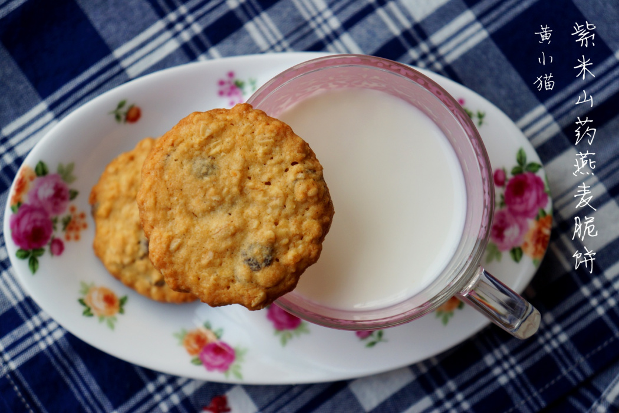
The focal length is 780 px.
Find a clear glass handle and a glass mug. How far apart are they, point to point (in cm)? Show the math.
Clear glass handle: at (500, 304), depth ≈ 25.4 cm
Glass mug: at (475, 183), depth ≈ 26.8 cm
Difference in the image plane ≈ 4.0 cm
Depth difference = 26.8 - 25.4 = 1.4 cm
Total distance = √(difference in the image plane² + depth difference²) = √(4.0² + 1.4²) = 4.2 cm
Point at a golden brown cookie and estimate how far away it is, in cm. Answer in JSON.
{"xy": [234, 206], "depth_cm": 23.9}
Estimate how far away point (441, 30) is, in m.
0.308
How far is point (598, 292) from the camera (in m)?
0.308
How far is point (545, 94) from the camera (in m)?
0.309
